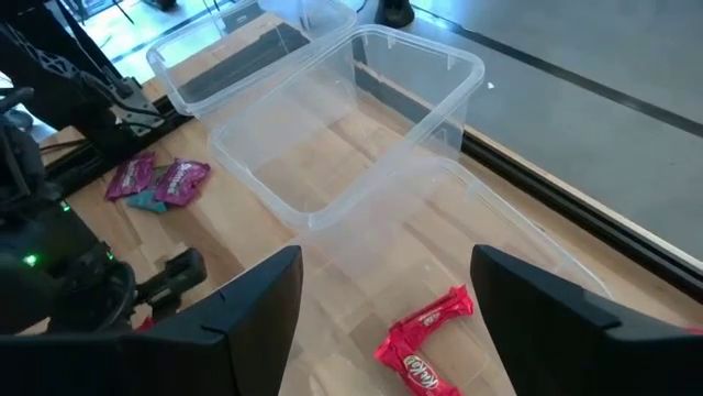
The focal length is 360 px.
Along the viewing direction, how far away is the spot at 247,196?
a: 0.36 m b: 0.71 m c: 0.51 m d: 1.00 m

c

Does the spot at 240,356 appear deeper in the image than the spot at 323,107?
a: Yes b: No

b

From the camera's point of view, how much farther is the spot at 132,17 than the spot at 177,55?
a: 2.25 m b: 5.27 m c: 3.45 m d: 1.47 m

a

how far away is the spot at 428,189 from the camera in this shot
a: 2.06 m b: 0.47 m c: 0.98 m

b

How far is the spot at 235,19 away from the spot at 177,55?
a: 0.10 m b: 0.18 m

a

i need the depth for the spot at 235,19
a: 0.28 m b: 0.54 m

b

